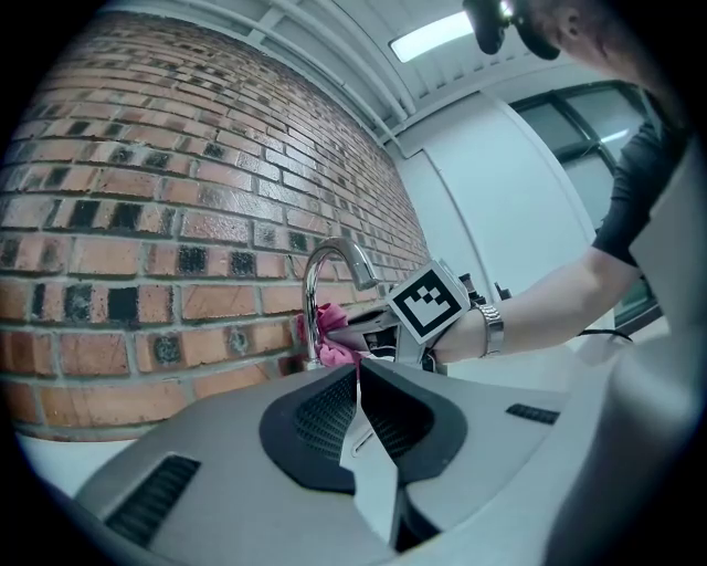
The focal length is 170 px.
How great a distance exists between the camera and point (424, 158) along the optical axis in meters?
1.406

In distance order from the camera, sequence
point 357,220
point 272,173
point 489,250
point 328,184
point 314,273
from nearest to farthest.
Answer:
point 314,273 → point 272,173 → point 328,184 → point 357,220 → point 489,250

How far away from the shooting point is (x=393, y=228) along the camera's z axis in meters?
0.854

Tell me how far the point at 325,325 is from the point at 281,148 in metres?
0.486

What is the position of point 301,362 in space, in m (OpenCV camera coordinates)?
(-0.098, 0.147, 0.279)

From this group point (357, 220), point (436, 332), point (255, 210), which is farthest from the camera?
point (357, 220)

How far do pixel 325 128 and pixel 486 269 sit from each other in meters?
1.436

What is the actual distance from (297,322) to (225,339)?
0.422 ft

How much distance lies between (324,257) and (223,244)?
17.6 cm

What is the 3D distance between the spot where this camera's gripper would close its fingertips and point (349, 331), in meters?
0.112

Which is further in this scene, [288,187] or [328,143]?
[328,143]

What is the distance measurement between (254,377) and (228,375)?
0.132ft

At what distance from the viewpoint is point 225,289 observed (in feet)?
0.709

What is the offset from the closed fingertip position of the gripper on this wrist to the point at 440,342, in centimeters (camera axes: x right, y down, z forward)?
(9.4, 1.9, 6.9)

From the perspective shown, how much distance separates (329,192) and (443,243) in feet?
3.990

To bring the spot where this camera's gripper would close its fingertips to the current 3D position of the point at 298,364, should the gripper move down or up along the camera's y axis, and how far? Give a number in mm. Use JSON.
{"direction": "down", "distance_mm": 96}

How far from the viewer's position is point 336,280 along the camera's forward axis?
1.355 ft

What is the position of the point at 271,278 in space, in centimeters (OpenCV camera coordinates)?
(-15.0, -0.6, 28.2)

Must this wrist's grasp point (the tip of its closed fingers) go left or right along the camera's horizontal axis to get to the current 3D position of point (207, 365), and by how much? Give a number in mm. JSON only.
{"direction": "left", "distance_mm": 207}

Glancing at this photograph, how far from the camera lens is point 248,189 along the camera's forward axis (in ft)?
0.913

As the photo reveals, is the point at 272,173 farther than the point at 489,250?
No

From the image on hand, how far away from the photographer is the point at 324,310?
24.9cm

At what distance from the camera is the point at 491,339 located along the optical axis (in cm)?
15.8

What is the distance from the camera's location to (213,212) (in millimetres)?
220

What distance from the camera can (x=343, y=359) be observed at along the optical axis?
0.219 metres

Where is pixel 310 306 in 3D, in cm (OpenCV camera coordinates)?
(-6.4, 3.7, 23.8)

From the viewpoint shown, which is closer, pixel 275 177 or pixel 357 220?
pixel 275 177
